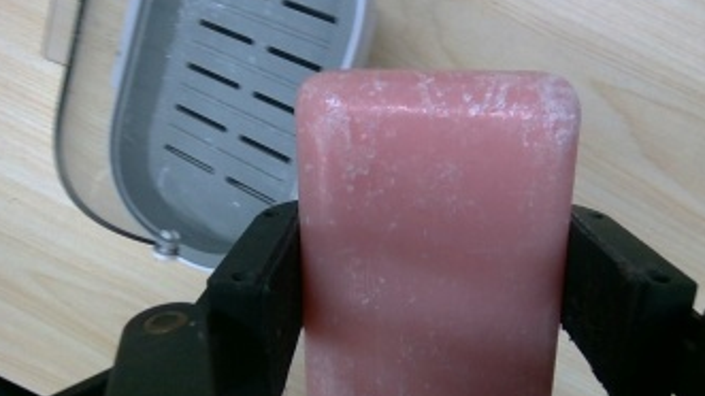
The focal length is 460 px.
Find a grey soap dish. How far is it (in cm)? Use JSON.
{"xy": [211, 26], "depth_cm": 17.1}
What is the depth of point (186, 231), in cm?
17.6
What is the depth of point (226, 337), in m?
0.070
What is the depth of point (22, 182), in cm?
22.5
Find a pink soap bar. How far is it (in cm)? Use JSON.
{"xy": [437, 150], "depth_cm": 7.4}
